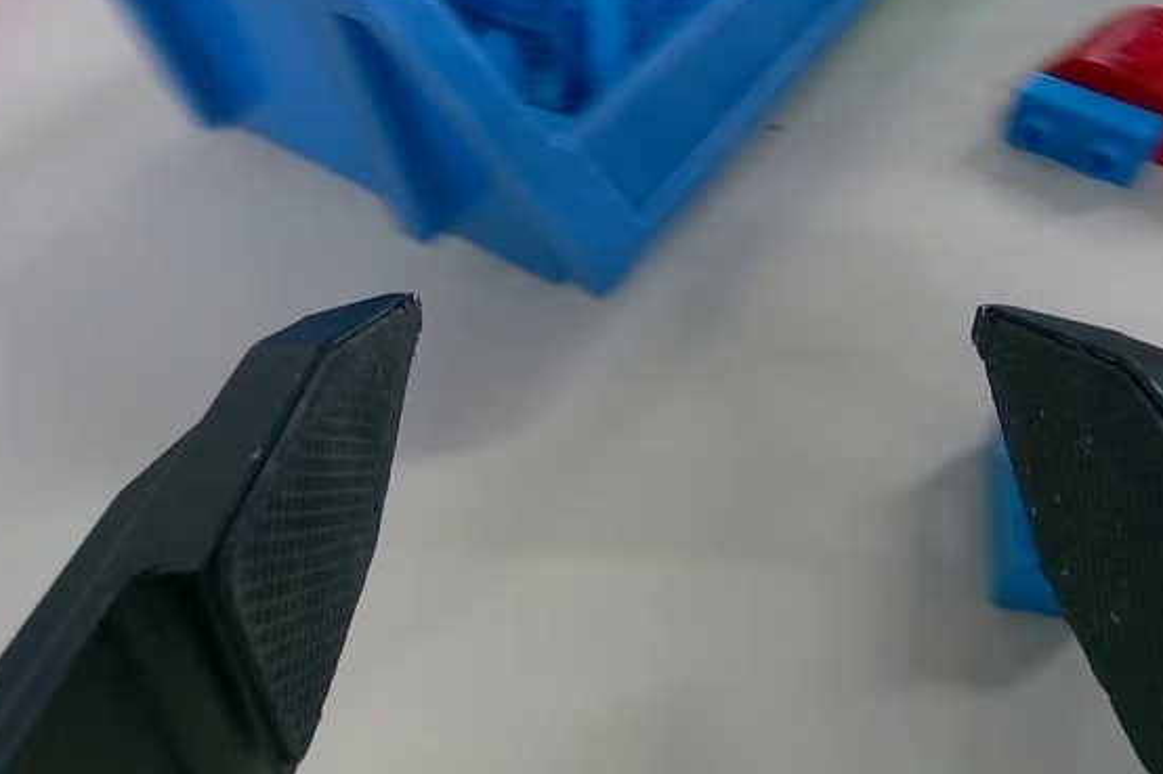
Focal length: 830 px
Measured across, the small blue block at pixel (1067, 124) comes to 0.7 inches.
Physically, the small blue block at pixel (1067, 124) is about 1.3 inches in length.
